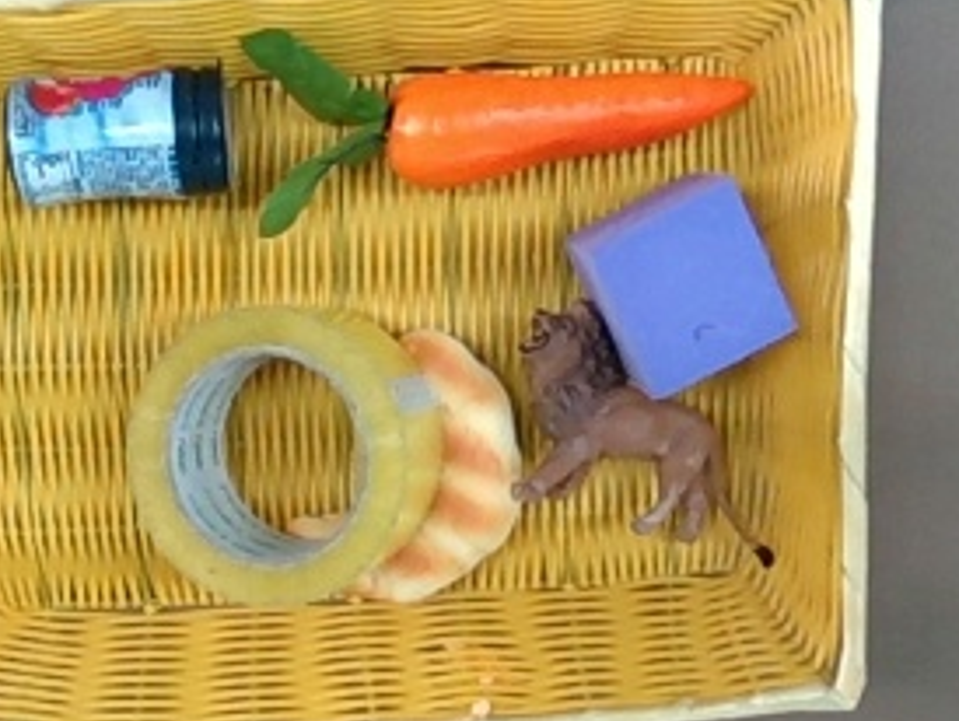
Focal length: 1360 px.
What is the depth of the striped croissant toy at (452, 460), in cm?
54.4
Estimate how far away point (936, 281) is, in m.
0.550
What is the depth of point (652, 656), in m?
0.540
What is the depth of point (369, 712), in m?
0.528
